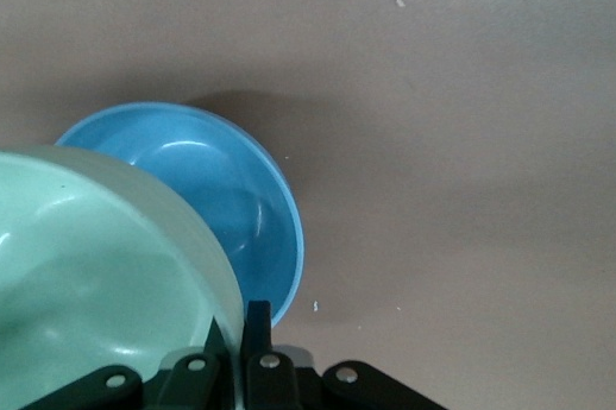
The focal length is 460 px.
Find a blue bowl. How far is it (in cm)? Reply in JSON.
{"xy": [218, 206], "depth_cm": 25.3}
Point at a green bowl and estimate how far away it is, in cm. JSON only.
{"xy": [45, 288], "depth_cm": 17.1}
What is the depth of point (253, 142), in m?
0.209
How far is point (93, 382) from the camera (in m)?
0.108
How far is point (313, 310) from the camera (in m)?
0.276
